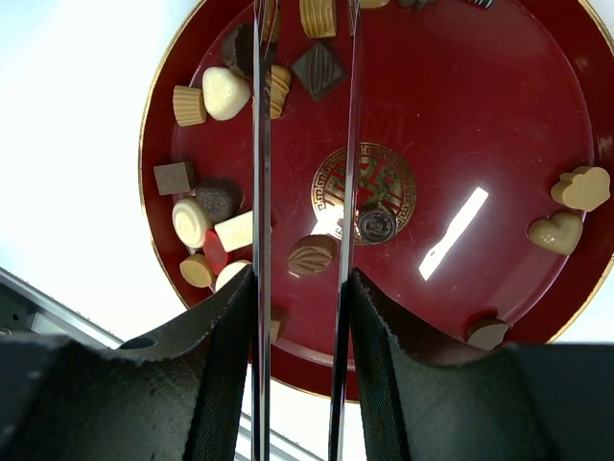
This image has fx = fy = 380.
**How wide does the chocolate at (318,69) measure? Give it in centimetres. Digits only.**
2.4

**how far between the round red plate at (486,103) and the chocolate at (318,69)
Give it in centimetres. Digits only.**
10.3

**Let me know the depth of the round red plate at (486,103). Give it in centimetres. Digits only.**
22.5

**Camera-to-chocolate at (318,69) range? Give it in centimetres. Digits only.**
22.3

